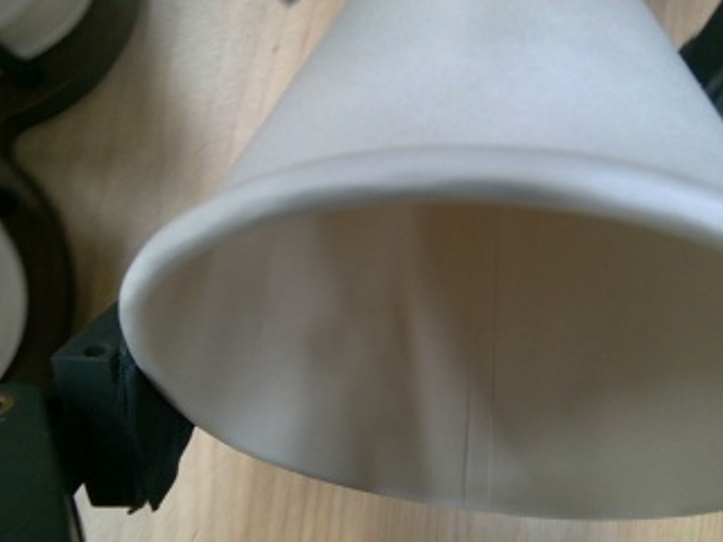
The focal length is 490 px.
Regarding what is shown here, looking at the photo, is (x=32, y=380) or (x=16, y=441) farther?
(x=32, y=380)

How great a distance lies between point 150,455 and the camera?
68 mm

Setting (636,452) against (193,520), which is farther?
(193,520)

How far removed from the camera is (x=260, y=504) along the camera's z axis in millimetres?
154

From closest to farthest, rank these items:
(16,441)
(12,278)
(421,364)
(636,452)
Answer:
(16,441), (636,452), (421,364), (12,278)

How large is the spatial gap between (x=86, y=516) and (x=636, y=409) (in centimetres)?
15.4

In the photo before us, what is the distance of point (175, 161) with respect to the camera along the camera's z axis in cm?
15.9

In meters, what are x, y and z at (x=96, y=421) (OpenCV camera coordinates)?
(-0.033, 0.019, 0.063)

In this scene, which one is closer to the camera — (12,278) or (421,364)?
(421,364)

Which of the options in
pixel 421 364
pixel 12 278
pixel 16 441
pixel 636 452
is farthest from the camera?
pixel 12 278

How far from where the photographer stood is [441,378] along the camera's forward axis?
0.331 ft

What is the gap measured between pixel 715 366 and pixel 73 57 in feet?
0.574

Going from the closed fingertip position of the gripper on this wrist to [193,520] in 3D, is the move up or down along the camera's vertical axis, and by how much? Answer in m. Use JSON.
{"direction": "down", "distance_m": 0.069}

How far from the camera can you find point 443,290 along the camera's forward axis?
0.340ft

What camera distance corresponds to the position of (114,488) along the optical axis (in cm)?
6.6

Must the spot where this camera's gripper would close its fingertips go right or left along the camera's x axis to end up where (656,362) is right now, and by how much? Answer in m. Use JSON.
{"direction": "right", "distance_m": 0.034}

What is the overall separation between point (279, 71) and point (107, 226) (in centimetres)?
7.4

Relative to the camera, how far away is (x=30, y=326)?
5.49 inches

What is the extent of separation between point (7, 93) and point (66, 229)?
41mm

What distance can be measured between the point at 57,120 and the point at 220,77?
0.051 meters

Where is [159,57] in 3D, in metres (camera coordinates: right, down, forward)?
(-0.065, -0.069, 0.160)

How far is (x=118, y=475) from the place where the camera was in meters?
0.066

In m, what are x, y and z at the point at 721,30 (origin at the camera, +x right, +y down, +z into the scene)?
(0.068, -0.045, 0.088)

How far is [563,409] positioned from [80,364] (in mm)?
79

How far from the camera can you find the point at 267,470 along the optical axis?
6.10 inches

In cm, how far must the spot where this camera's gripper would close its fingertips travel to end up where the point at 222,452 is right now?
8.6

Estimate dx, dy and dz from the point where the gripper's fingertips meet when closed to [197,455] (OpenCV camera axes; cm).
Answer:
(-6.5, 4.9, 4.0)
